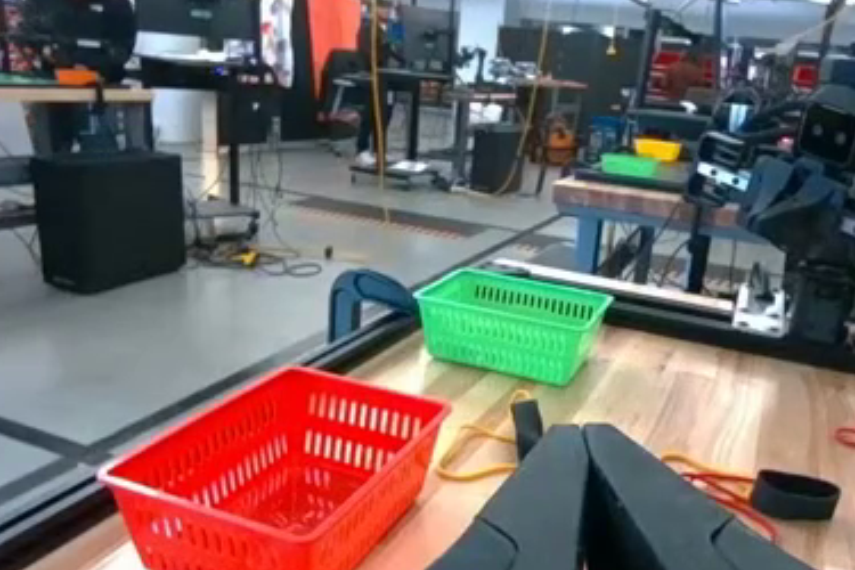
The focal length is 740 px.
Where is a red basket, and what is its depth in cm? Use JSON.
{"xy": [270, 489], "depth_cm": 42.9}
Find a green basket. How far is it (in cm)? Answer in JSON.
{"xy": [507, 324], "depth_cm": 60.5}
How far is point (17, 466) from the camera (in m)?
1.982
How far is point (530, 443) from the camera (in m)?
0.483
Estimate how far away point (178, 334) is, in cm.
295.3
